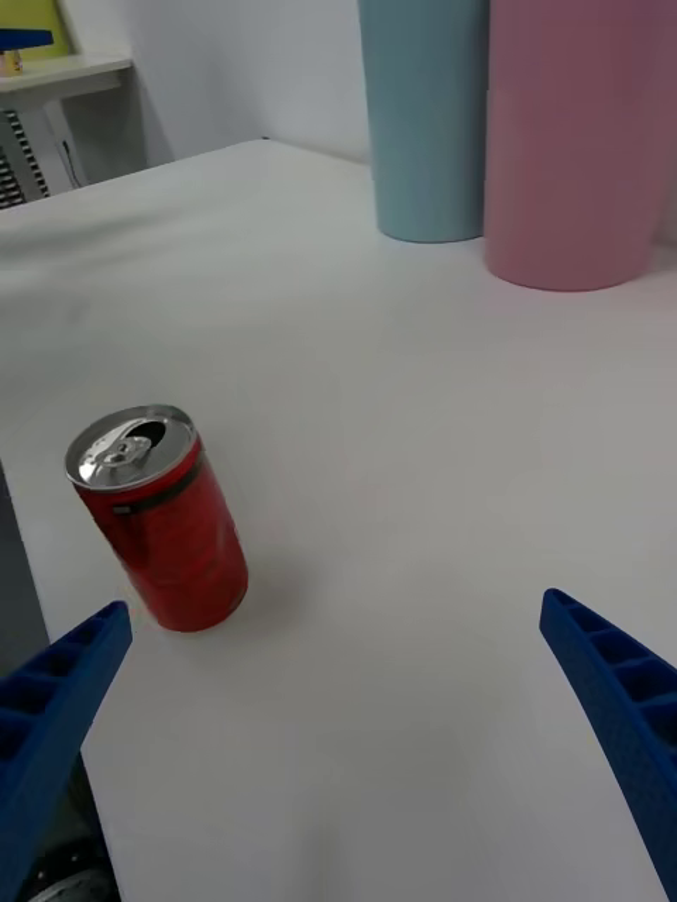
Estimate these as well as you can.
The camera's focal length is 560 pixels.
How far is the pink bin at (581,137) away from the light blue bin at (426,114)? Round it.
That's roughly 7 inches.
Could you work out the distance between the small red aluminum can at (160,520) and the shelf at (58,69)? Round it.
Straight line: 72 inches.
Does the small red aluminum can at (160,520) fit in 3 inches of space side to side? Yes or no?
Yes
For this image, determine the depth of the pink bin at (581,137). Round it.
I'd say 16 inches.
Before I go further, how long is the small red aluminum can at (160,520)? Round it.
Around 4 inches long.
